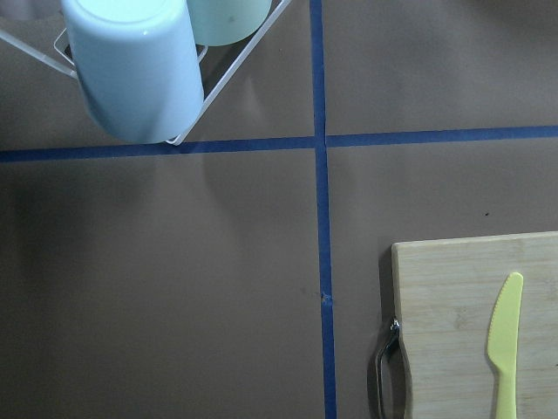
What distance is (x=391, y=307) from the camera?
0.34 metres

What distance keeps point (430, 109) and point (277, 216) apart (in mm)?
155

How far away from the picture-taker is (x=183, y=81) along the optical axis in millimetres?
230

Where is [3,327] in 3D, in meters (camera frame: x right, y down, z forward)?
(-0.240, 0.101, 0.352)

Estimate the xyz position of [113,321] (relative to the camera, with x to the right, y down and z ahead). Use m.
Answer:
(-0.143, 0.095, 0.349)

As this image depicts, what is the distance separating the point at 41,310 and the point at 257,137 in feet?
0.79

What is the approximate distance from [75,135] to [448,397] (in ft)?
1.25

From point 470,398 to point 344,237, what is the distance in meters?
0.16

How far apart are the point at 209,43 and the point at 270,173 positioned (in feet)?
0.40

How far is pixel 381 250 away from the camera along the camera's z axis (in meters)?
0.34

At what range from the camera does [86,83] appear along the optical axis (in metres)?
0.22

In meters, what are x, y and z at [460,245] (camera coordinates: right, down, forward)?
(0.145, 0.027, 0.325)

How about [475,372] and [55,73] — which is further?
[55,73]

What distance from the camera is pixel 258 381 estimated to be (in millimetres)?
347

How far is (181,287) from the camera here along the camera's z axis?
0.35 metres

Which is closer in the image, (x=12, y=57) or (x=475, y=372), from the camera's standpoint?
(x=475, y=372)

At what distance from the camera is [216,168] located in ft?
1.13

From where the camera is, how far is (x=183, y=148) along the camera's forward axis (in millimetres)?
345

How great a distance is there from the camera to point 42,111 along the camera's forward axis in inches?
13.72
